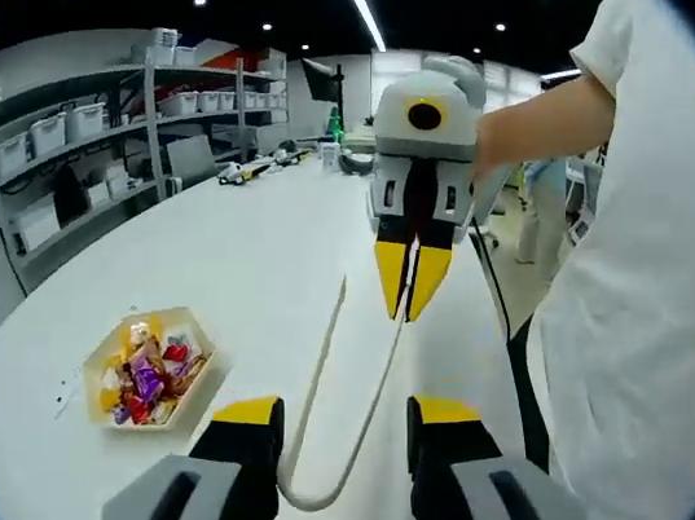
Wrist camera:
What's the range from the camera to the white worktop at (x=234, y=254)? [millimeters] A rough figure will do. Roughly 542 mm from the viewpoint.
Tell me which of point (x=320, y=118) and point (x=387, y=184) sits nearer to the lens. Point (x=387, y=184) sits closer.
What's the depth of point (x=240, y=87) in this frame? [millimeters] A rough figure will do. Its depth is about 2726 mm.
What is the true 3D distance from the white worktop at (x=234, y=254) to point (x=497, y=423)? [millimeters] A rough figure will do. I'd say 545 mm.
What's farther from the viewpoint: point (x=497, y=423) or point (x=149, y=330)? Point (x=149, y=330) is further away.
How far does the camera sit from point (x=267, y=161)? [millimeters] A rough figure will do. Roughly 1601 mm from the viewpoint.
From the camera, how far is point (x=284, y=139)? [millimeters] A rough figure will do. Looks like 3158 mm.
